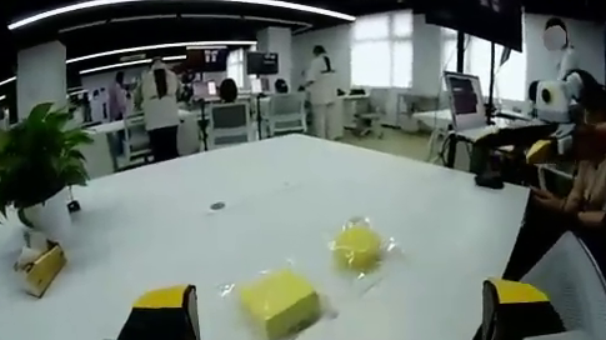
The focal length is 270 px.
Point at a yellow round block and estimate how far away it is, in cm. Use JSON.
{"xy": [356, 245], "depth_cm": 40.7}
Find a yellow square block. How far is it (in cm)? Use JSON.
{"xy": [281, 301], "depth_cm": 28.3}
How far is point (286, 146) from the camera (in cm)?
115.2
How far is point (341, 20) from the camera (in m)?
5.728
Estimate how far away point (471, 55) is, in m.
4.064
